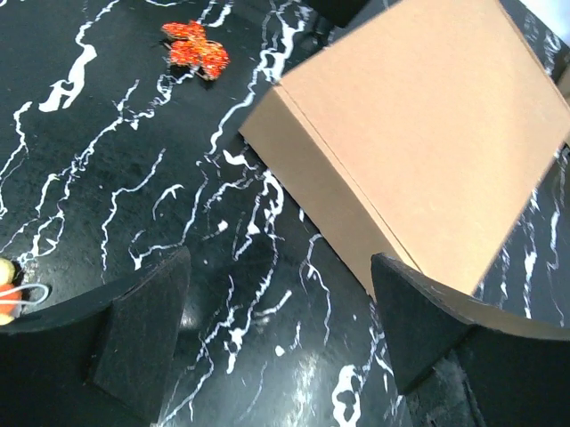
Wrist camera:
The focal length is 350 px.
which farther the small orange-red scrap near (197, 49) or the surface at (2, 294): The small orange-red scrap near (197, 49).
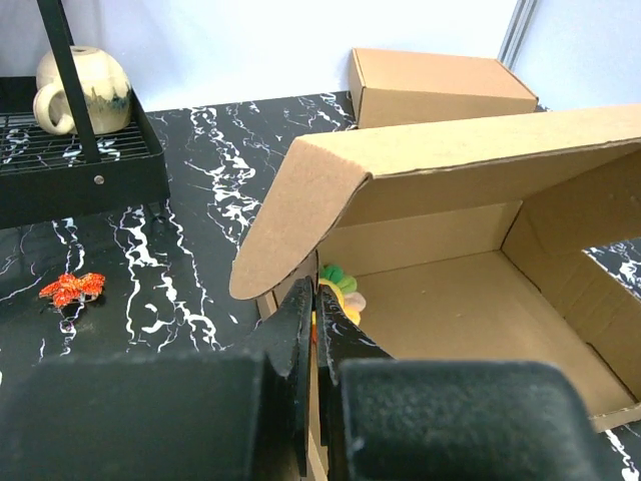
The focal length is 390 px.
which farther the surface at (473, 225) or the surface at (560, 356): The surface at (473, 225).
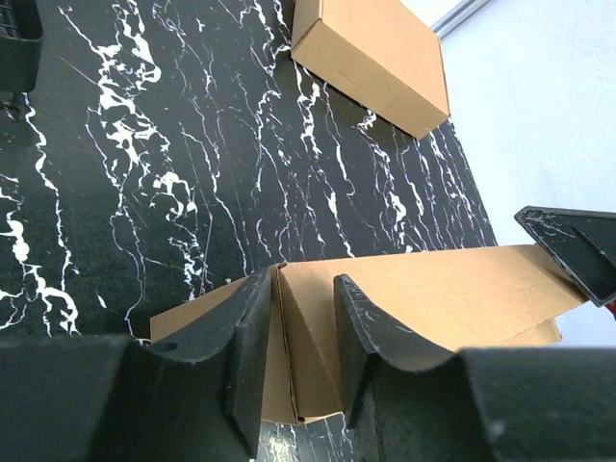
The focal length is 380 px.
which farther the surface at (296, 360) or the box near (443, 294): The box near (443, 294).
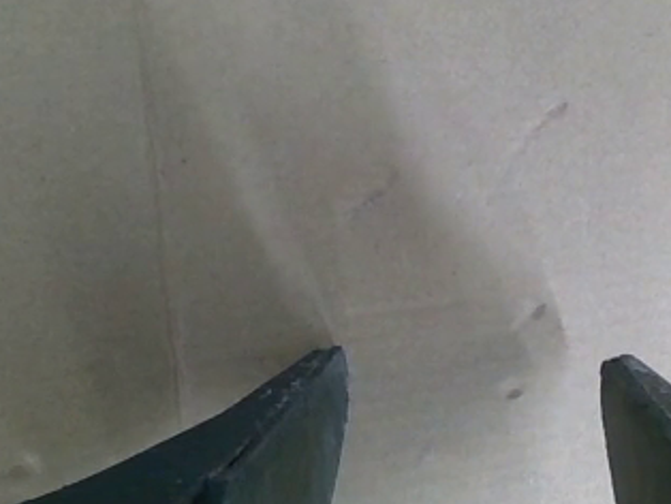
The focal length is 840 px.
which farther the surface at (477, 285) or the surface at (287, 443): The surface at (477, 285).
